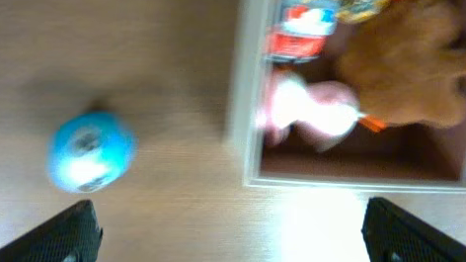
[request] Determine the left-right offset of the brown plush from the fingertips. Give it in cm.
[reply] 13.1 centimeters to the right.
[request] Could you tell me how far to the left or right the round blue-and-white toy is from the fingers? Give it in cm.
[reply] 10.3 centimeters to the left.
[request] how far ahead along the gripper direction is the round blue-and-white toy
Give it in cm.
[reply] ~12.3 centimeters.
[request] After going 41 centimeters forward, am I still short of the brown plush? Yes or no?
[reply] No.
